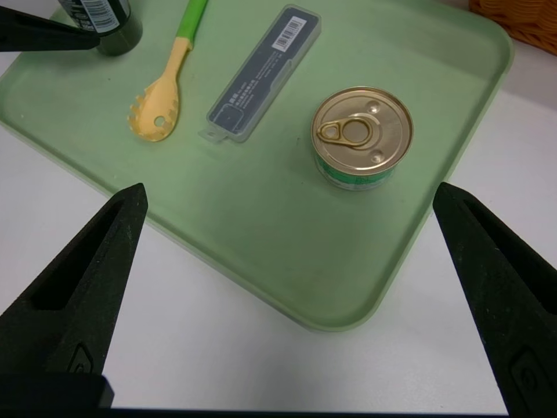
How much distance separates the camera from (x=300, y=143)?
29.4cm

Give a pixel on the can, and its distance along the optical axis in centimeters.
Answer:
(361, 136), 25.5 centimeters

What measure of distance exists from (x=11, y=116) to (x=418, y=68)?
35.8cm

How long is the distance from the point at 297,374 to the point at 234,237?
10.3cm

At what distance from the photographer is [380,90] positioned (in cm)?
26.0

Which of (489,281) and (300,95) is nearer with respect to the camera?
(489,281)

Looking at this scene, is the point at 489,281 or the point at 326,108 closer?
the point at 489,281

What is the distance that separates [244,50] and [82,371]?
0.999 feet

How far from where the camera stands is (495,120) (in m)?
0.286

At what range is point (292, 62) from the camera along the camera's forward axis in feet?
0.991

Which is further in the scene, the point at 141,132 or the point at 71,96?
the point at 71,96

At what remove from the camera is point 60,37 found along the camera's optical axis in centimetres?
28.9

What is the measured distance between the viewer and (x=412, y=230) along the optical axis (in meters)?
0.267

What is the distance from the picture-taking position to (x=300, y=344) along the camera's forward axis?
0.831ft

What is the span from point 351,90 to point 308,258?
0.396ft

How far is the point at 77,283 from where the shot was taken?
3.25 inches

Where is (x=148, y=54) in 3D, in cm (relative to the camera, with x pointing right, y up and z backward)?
(-11.8, 14.0, -33.5)

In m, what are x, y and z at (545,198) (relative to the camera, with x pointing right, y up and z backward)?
(0.182, 0.007, -0.266)
